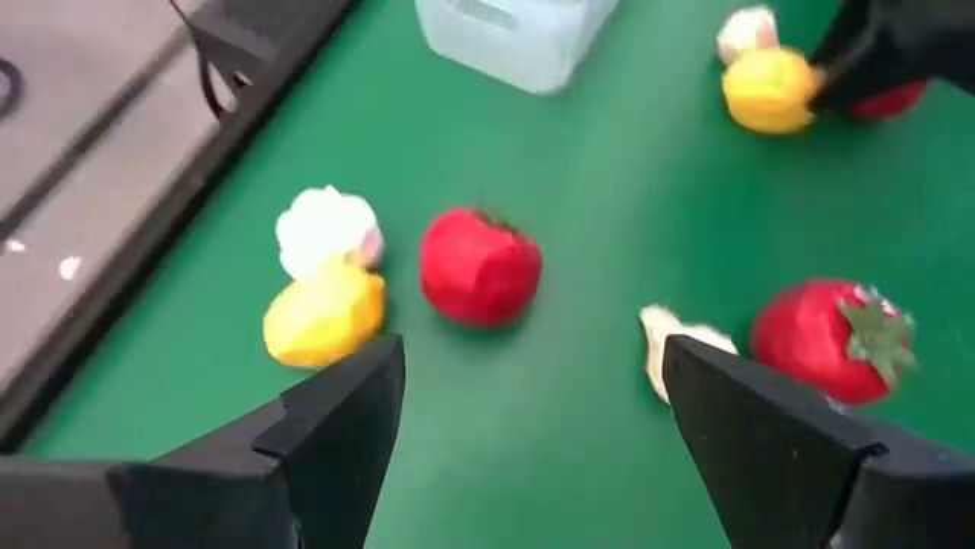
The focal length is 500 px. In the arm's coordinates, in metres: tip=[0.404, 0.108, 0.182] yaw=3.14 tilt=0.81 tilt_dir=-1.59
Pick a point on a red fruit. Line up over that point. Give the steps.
Red fruit: pixel (479, 256)
Spot straight below the gripper: (505, 462)
Error right in the image: about -0.015 m
Error up in the image: about 0.091 m
Image right, in the arm's axes = (cos(yaw), sin(yaw)) = (cos(3.14), sin(3.14)) = (-1.000, 0.002)
Image up, in the arm's axes = (-sin(yaw), cos(yaw)) = (-0.002, -1.000)
Move = error right * image right + error up * image up = -0.015 * (-1.000, 0.002) + 0.091 * (-0.002, -1.000) = (0.015, -0.091) m
Goal = tip + move = (0.404, 0.108) + (0.015, -0.091) = (0.419, 0.017) m
Length of the move = sqrt(0.015^2 + (-0.091)^2) = 0.092 m
Lined up before the move (within 0.02 m)? 0.092 >= 0.02, so no
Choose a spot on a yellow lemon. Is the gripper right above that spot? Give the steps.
Yellow lemon: pixel (323, 317)
Spot straight below the gripper: (505, 462)
Error right in the image: about -0.097 m
Error up in the image: about 0.066 m
Image right, in the arm's axes = (cos(yaw), sin(yaw)) = (cos(3.14), sin(3.14)) = (-1.000, 0.002)
Image up, in the arm's axes = (-sin(yaw), cos(yaw)) = (-0.002, -1.000)
Move = error right * image right + error up * image up = -0.097 * (-1.000, 0.002) + 0.066 * (-0.002, -1.000) = (0.097, -0.066) m
Goal = tip + move = (0.404, 0.108) + (0.097, -0.066) = (0.501, 0.042) m
Length of the move = sqrt(0.097^2 + (-0.066)^2) = 0.117 m
Lined up (within 0.02 m)? 0.117 >= 0.02, so no
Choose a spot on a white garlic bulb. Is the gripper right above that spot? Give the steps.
White garlic bulb: pixel (750, 32)
Spot straight below the gripper: (505, 462)
Error right in the image: about 0.179 m
Error up in the image: about 0.286 m
Image right, in the arm's axes = (cos(yaw), sin(yaw)) = (cos(3.14), sin(3.14)) = (-1.000, 0.002)
Image up, in the arm's axes = (-sin(yaw), cos(yaw)) = (-0.002, -1.000)
Move = error right * image right + error up * image up = 0.179 * (-1.000, 0.002) + 0.286 * (-0.002, -1.000) = (-0.180, -0.286) m
Goal = tip + move = (0.404, 0.108) + (-0.180, -0.286) = (0.224, -0.178) m
Length of the move = sqrt((-0.180)^2 + (-0.286)^2) = 0.338 m
Lined up (within 0.02 m)? 0.338 >= 0.02, so no
